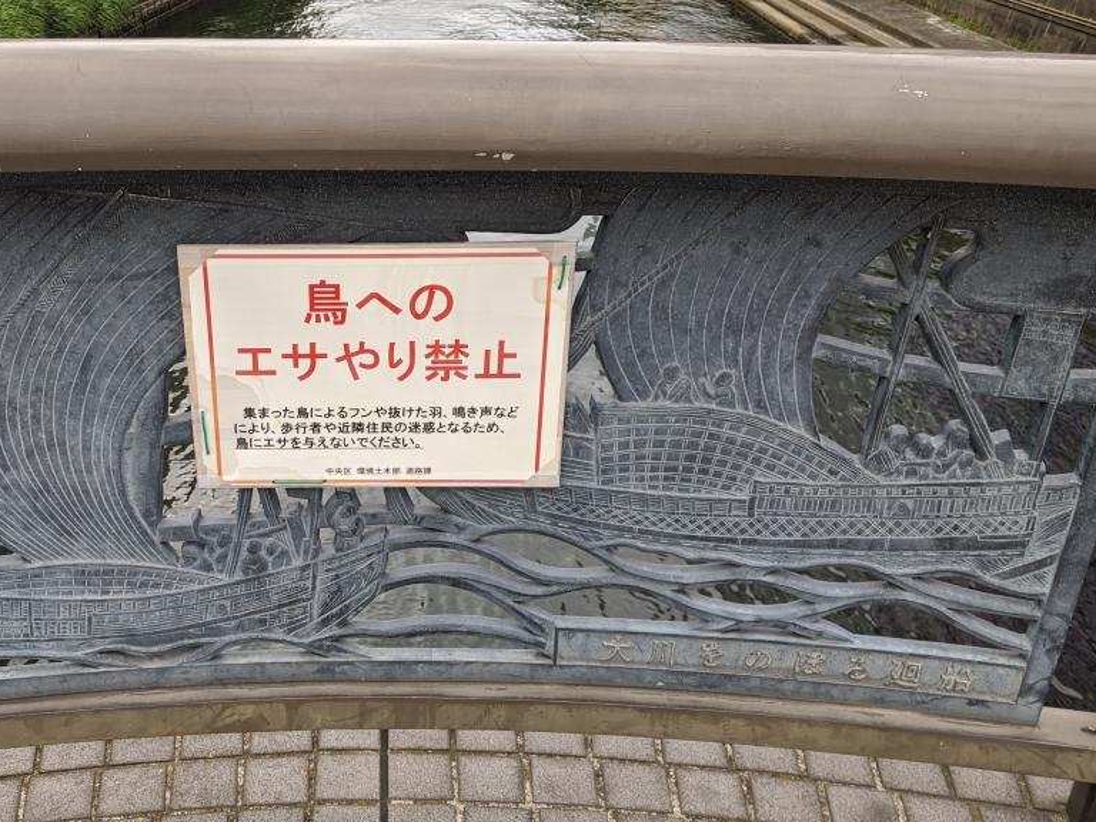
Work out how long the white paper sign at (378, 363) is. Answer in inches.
15.6 inches
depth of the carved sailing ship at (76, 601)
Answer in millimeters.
1496 millimeters
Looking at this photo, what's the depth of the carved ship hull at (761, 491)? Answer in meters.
1.449 meters
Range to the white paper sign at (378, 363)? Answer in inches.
53.8 inches
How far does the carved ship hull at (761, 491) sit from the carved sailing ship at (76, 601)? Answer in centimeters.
79.3 centimeters
